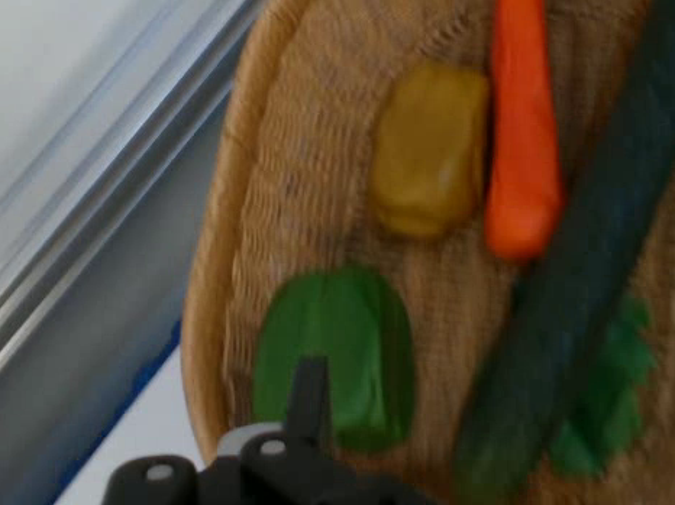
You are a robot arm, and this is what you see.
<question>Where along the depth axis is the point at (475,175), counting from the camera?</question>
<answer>around 415 mm</answer>
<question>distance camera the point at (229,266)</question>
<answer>around 425 mm</answer>
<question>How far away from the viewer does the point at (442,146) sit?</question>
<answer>around 409 mm</answer>
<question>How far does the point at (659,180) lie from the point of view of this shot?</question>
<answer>around 370 mm</answer>
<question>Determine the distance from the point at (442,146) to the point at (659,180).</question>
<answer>around 98 mm</answer>
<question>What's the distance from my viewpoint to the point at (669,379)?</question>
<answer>around 385 mm</answer>
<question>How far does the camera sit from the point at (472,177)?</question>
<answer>around 413 mm</answer>
